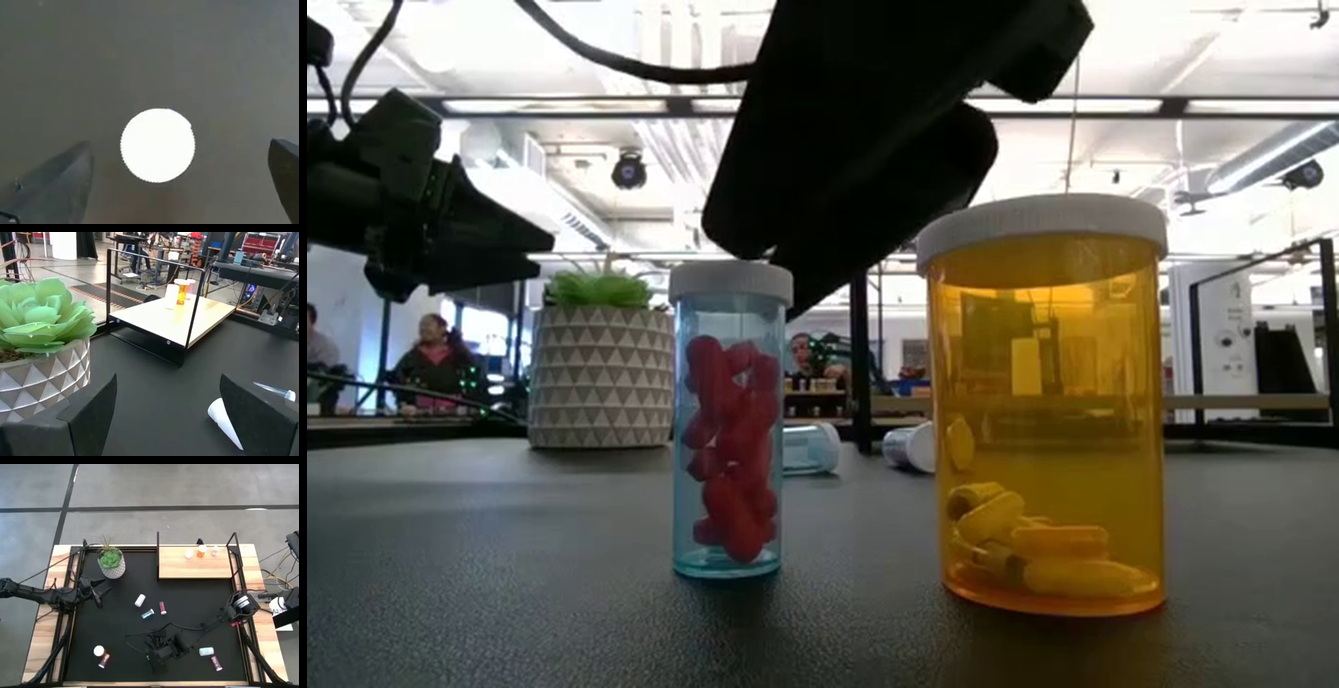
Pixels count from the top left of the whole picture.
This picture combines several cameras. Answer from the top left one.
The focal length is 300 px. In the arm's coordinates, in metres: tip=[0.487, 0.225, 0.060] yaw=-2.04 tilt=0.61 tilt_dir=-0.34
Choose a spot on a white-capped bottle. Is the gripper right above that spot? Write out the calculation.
White-capped bottle: at (157, 144)
Going straight down, the gripper lands at: (188, 155)
Offset right in the image ~ -0.011 m
Offset up in the image ~ 0.004 m
Image right, in the arm's axes = (cos(yaw), sin(yaw)) = (cos(-2.04), sin(-2.04)) = (-0.452, -0.892)
Image up, in the arm's axes = (-sin(yaw), cos(yaw)) = (0.892, -0.452)
Move = offset right * image right + offset up * image up = -0.011 * (-0.452, -0.892) + 0.004 * (0.892, -0.452) = (0.009, 0.008) m
Goal = tip + move = (0.487, 0.225) + (0.009, 0.008) = (0.496, 0.233) m
Distance to move = sqrt(0.009**2 + 0.008**2) = 0.012 m
Lined up (within 0.02 m)? 0.012 < 0.02, so yes
